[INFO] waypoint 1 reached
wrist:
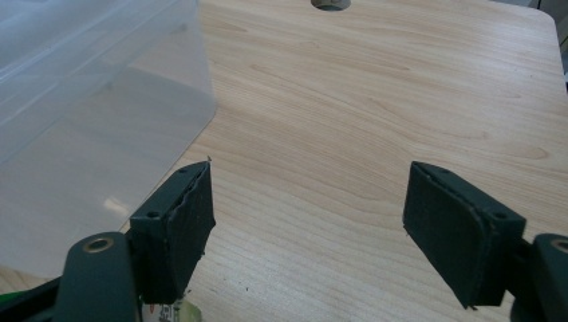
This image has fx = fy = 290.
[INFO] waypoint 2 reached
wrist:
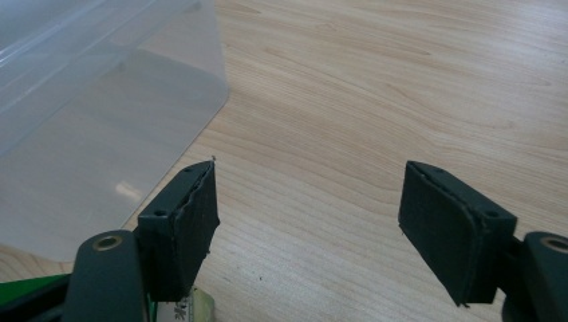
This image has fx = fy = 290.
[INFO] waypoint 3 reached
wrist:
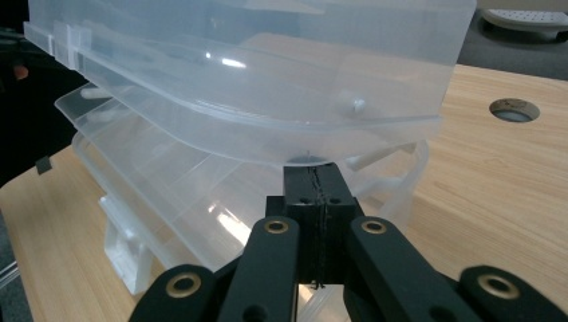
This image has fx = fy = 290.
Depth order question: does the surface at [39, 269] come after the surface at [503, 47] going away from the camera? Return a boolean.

False

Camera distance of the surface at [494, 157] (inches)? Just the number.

12.1

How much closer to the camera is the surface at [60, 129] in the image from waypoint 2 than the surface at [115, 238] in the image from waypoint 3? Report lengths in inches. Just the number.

5.6

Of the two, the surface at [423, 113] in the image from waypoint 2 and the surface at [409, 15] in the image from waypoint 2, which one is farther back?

surface at [409, 15] in the image from waypoint 2

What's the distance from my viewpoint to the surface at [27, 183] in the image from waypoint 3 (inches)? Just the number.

17.8

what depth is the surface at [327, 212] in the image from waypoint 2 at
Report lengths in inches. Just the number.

7.2

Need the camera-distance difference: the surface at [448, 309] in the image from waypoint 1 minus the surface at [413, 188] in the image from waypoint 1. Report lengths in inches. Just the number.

2.6

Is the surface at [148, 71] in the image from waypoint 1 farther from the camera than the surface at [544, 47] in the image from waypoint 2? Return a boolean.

False

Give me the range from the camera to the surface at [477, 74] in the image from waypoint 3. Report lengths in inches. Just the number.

16.4

